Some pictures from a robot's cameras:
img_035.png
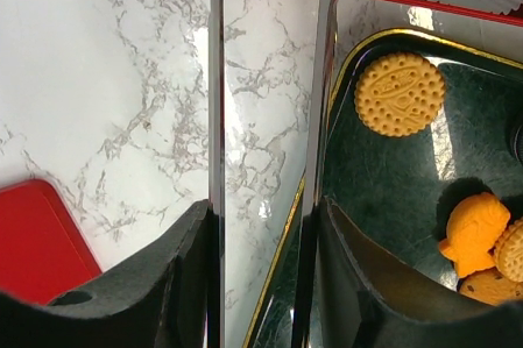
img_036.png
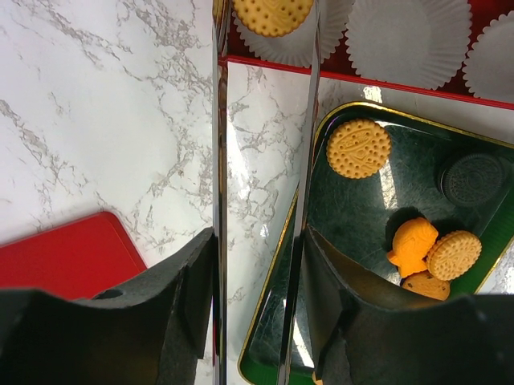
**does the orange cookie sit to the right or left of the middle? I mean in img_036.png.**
Right

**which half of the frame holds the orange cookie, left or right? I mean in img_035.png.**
Right

